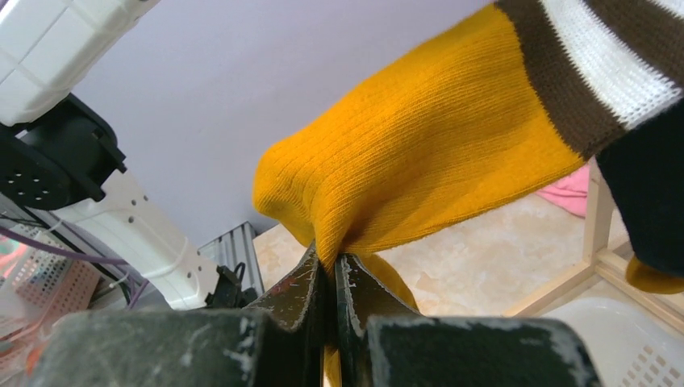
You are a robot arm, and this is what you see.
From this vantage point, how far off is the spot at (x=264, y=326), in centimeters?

approx. 3.6 centimetres

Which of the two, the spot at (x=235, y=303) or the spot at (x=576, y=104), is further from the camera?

the spot at (x=235, y=303)

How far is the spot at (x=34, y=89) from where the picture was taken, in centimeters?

approx. 26.7 centimetres

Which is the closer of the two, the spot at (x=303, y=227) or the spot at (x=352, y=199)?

the spot at (x=352, y=199)

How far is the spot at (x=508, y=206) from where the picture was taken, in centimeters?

approx. 55.7 centimetres

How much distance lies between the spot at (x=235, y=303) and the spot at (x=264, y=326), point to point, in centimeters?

approx. 50.2 centimetres

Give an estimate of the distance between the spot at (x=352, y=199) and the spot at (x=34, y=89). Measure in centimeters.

approx. 29.9 centimetres

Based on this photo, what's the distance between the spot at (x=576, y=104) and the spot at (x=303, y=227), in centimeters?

approx. 9.8 centimetres

